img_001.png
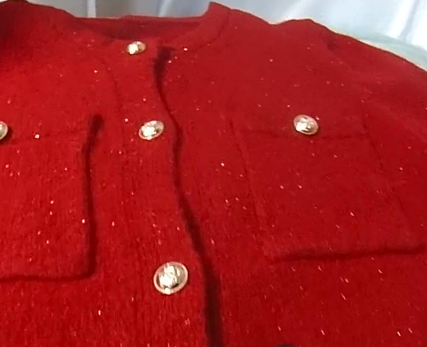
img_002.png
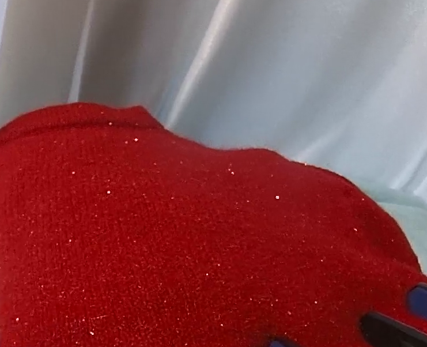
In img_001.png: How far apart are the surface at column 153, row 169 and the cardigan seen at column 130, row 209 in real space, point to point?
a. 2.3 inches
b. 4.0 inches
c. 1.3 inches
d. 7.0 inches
c.
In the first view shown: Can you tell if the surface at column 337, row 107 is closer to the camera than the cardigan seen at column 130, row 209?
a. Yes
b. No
b.
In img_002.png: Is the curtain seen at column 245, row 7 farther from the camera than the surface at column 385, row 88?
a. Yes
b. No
b.
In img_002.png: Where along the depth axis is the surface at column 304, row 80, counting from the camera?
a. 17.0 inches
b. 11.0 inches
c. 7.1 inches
a.
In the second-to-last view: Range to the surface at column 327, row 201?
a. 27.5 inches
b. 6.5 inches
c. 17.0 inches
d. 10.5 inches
d.
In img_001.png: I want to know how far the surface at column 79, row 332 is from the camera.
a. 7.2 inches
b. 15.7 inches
a.
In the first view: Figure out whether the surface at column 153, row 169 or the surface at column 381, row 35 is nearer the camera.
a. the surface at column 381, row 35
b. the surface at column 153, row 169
b.
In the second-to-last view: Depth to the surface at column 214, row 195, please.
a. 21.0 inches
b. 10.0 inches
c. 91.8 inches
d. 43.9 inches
b.
